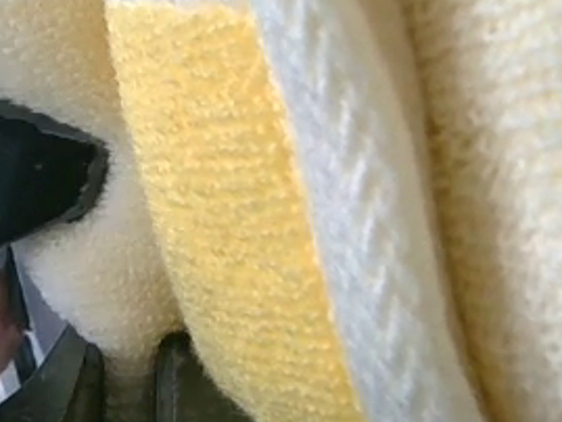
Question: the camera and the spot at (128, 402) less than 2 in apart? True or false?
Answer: False.

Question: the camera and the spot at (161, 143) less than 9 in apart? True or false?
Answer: True.

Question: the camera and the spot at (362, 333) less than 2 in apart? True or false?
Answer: False.

